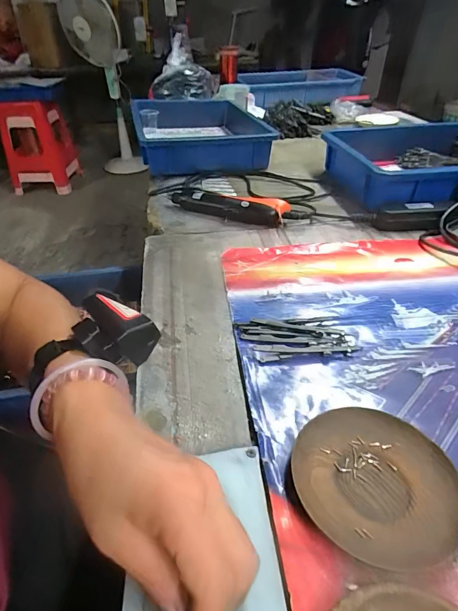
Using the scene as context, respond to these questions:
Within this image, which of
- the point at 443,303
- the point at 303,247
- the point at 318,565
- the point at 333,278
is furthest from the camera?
the point at 303,247

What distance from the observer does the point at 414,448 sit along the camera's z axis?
28.9 centimetres

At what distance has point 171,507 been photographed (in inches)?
6.76

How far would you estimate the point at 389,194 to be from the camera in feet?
2.095

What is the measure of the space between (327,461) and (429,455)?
76 mm

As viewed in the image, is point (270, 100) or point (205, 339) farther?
point (270, 100)

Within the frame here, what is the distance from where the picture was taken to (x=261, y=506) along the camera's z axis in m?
0.258

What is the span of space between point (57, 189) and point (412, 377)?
2.776m

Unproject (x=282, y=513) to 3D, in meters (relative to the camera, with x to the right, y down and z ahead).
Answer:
(0.036, 0.143, 0.255)

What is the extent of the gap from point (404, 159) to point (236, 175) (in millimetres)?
358

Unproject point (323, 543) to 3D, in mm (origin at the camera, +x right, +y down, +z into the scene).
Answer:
(62, 156, 244)

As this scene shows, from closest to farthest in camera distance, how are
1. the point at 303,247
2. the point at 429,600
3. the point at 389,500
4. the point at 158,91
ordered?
the point at 429,600
the point at 389,500
the point at 303,247
the point at 158,91

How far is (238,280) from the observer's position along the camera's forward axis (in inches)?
19.65

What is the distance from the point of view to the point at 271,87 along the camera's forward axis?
1374 mm

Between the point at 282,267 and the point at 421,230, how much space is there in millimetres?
241

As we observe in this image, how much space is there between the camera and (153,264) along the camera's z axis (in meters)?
0.534

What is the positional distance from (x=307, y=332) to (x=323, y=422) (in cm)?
11.5

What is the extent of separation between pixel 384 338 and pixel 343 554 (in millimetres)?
227

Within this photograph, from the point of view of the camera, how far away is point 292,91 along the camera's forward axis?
4.447ft

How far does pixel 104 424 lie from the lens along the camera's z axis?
207mm

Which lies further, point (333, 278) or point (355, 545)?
point (333, 278)

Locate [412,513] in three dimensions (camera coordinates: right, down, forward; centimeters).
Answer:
(12.6, 14.3, 25.6)
